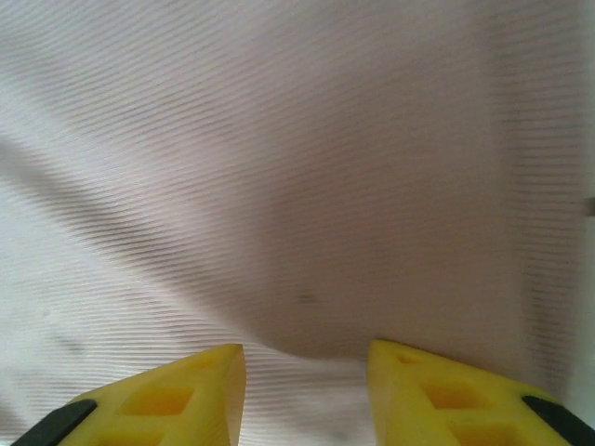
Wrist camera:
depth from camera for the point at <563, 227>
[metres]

Close to 0.075 metres.

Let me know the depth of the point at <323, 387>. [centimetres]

Its depth is about 10.5 centimetres.

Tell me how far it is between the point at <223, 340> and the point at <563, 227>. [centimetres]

Roughly 9.2 centimetres.

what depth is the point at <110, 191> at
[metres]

The depth is 0.108 metres.

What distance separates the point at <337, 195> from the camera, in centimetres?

About 8.7 centimetres from the camera.

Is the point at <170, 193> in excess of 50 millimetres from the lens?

yes

